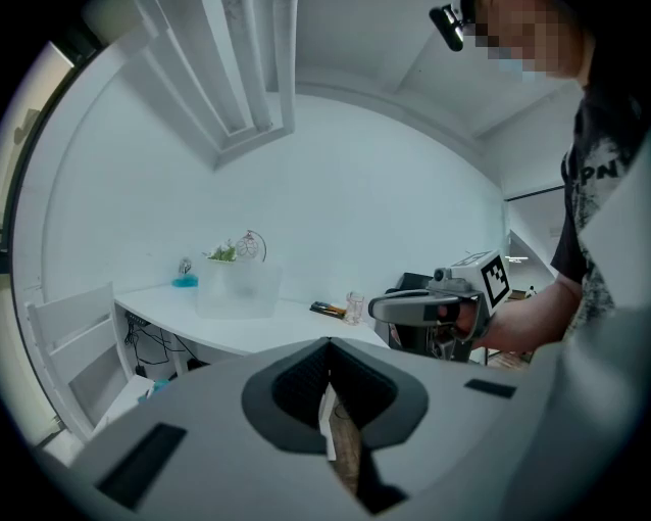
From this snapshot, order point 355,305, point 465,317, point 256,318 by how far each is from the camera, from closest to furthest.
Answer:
point 465,317 → point 256,318 → point 355,305

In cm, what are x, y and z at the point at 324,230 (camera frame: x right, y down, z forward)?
(-0.4, -20.3, 102.4)

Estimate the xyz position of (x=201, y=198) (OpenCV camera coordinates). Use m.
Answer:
(-0.871, -0.436, 0.870)

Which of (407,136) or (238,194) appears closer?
(238,194)

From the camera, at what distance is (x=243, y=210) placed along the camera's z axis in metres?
0.956

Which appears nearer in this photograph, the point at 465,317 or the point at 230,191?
the point at 465,317

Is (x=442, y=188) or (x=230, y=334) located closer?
(x=230, y=334)

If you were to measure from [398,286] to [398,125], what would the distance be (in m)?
1.477

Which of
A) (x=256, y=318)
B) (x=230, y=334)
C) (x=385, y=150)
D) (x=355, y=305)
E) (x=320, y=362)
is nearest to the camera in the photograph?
(x=320, y=362)

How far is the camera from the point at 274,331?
550 mm

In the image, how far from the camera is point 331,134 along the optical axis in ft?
3.342

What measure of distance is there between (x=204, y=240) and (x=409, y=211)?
154.9 cm

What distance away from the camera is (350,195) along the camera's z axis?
104.2 cm

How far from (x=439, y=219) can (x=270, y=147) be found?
148.8cm

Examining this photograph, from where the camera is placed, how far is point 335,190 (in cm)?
102.9

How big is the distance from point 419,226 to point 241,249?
128.3 centimetres

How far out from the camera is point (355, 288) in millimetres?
1055

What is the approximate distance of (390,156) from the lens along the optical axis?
1.079 metres

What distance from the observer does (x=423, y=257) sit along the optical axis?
44.15 inches

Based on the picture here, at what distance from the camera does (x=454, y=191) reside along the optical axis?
1.168 meters

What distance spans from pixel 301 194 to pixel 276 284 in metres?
0.649

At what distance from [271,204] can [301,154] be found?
441mm

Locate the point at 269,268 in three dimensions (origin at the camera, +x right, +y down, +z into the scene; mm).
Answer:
(-246, 34, 658)
